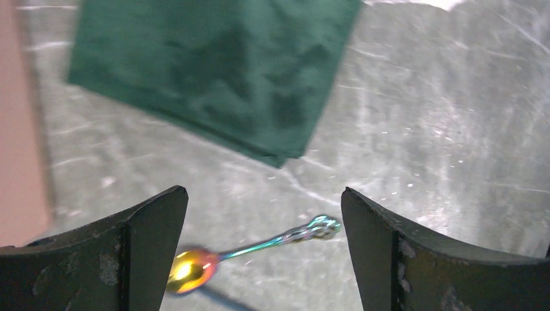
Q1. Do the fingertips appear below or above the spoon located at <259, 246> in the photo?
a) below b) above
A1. b

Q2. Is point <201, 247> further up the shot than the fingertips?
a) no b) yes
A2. a

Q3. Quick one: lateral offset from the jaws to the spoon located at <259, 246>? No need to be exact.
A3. left by 10 mm

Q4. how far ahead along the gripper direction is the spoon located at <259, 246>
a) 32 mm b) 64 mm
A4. a

